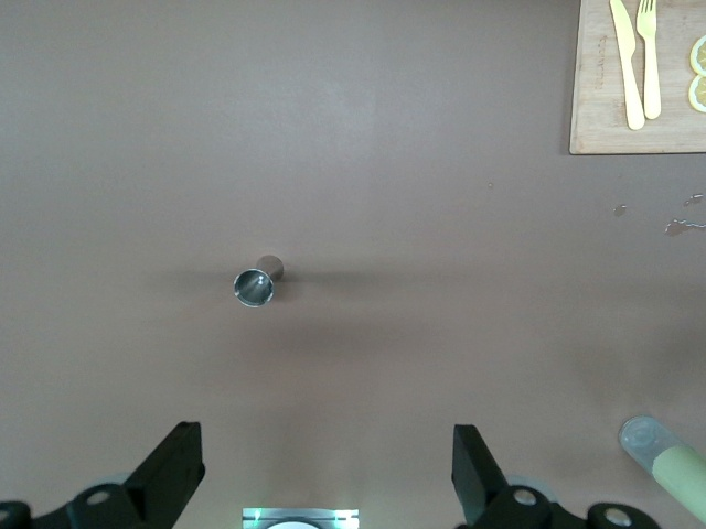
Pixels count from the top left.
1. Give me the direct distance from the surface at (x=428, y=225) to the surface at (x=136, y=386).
20.3 inches
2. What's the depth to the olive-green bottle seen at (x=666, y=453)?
25.1 inches
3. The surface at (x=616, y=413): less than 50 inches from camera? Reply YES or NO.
YES
